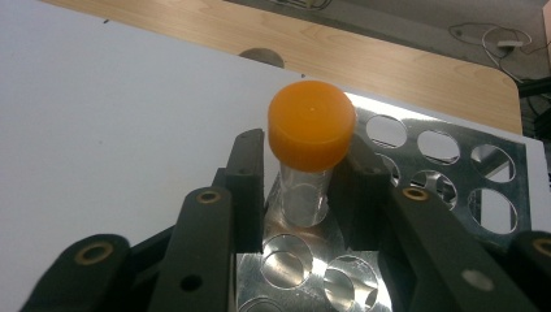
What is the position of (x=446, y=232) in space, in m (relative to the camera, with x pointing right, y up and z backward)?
(0.037, -0.016, -0.061)

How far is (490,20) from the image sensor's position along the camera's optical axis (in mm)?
1459

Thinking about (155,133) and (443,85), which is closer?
(155,133)

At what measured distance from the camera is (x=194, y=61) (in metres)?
0.252

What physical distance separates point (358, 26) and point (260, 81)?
1333mm

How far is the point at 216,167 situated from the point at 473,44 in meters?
1.620

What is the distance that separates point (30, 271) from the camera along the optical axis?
0.536 feet

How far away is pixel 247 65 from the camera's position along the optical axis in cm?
25.2

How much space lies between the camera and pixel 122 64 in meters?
0.248

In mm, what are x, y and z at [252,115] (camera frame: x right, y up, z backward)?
(-18, 32, -225)

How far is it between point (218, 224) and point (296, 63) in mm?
247

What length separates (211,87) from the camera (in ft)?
0.779

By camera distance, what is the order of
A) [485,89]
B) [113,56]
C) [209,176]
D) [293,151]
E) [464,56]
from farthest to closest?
[464,56]
[485,89]
[113,56]
[209,176]
[293,151]

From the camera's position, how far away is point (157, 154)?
20.5cm

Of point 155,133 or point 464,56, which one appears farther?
point 464,56

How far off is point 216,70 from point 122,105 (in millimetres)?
82

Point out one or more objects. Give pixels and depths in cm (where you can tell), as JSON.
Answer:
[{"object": "metal rack", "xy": [447, 169]}, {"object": "tube", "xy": [306, 160], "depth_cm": 6.2}]

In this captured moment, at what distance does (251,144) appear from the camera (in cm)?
9.7
